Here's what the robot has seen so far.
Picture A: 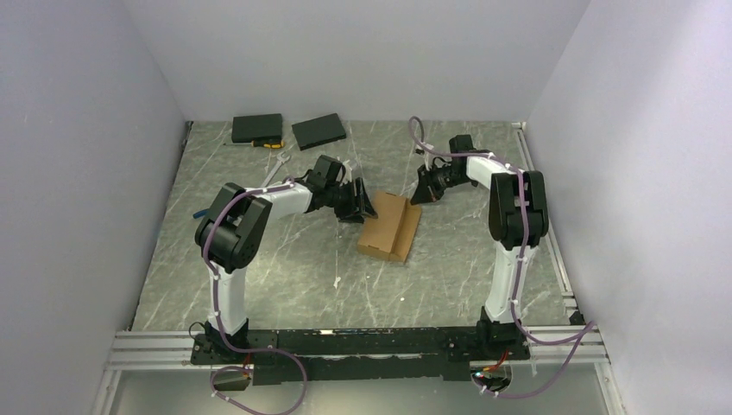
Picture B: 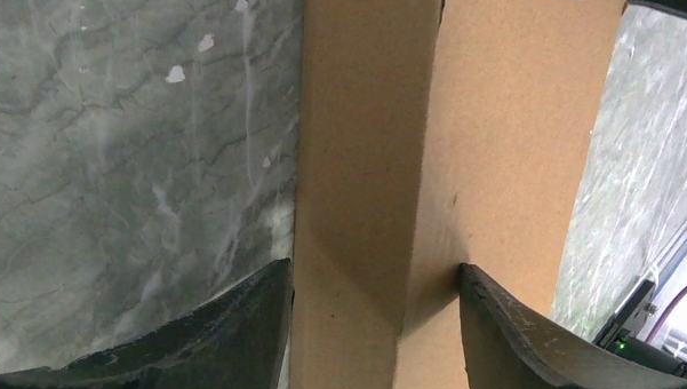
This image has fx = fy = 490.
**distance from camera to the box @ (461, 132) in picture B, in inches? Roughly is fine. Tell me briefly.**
Roughly 5 inches from the viewpoint.

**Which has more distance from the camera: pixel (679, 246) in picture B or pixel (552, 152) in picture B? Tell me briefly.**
Pixel (679, 246) in picture B is the farther one.

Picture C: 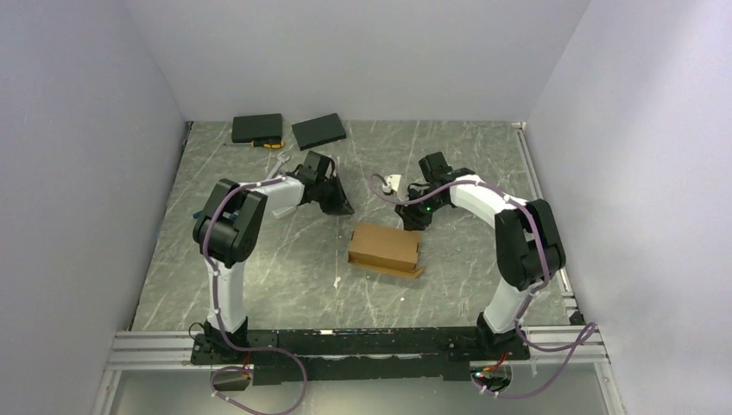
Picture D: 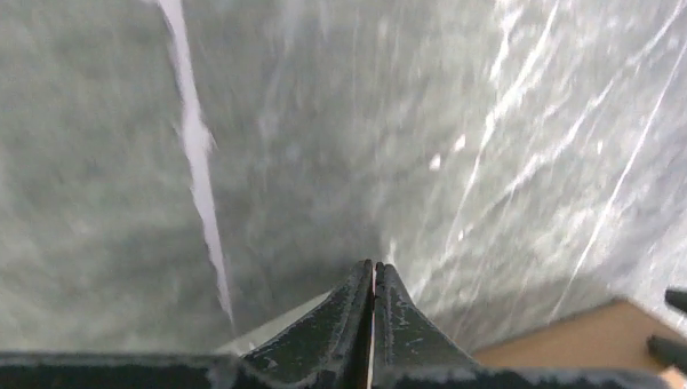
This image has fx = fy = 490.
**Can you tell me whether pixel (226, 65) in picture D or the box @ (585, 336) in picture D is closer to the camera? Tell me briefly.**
Pixel (226, 65) in picture D is nearer the lens.

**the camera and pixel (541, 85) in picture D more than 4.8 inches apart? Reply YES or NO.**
YES.

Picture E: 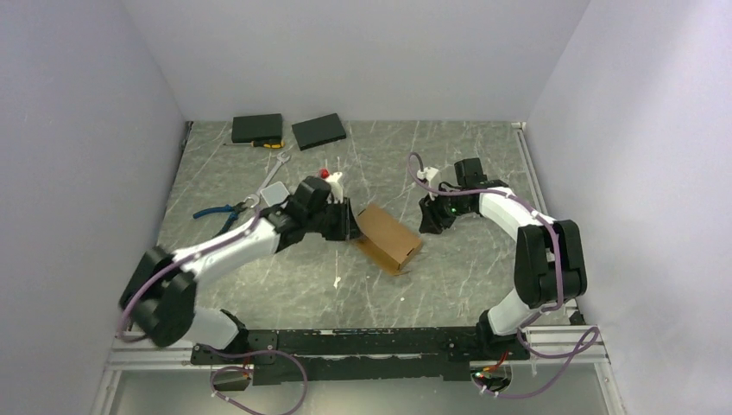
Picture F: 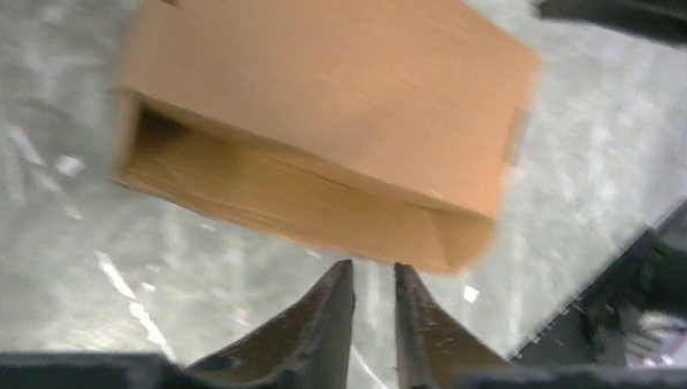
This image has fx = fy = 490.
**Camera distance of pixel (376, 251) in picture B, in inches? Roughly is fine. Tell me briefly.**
It's 5 inches away.

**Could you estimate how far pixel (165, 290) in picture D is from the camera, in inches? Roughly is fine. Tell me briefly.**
5 inches or so.

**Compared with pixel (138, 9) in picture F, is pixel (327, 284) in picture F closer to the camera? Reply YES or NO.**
YES.

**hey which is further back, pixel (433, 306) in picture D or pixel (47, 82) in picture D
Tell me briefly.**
Pixel (433, 306) in picture D sits farther back.

